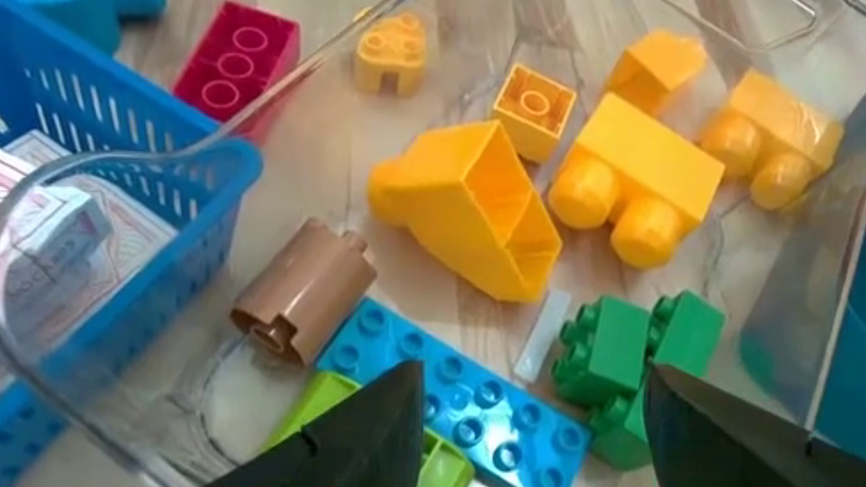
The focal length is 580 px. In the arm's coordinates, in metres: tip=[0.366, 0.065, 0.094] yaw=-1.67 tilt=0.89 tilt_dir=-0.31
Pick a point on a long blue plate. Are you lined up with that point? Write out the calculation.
Long blue plate: at (454, 406)
Where the gripper would land if lowered vertically: (450, 473)
Error right in the image ≈ 0.002 m
Error up in the image ≈ 0.025 m
Image right, in the arm's axes = (cos(yaw), sin(yaw)) = (cos(-1.67), sin(-1.67)) = (-0.099, -0.995)
Image up, in the arm's axes = (-sin(yaw), cos(yaw)) = (0.995, -0.099)
Move = error right × image right + error up × image up = 0.002 × (-0.099, -0.995) + 0.025 × (0.995, -0.099) = (0.025, -0.004) m
Goal = tip + move = (0.366, 0.065) + (0.025, -0.004) = (0.391, 0.061) m
Distance to move = √(0.025² + (-0.004)²) = 0.025 m
Lined up (within 0.02 m)? 0.025 ≥ 0.02, so no
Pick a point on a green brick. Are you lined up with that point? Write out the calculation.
Green brick: at (626, 372)
Where the gripper would land if lowered vertically: (450, 473)
Error right in the image ≈ 0.059 m
Error up in the image ≈ 0.036 m
Image right, in the arm's axes = (cos(yaw), sin(yaw)) = (cos(-1.67), sin(-1.67)) = (-0.099, -0.995)
Image up, in the arm's axes = (-sin(yaw), cos(yaw)) = (0.995, -0.099)
Move = error right × image right + error up × image up = 0.059 × (-0.099, -0.995) + 0.036 × (0.995, -0.099) = (0.030, -0.062) m
Goal = tip + move = (0.366, 0.065) + (0.030, -0.062) = (0.396, 0.003) m
Distance to move = √(0.030² + (-0.062)²) = 0.069 m
Lined up (within 0.02 m)? 0.069 ≥ 0.02, so no
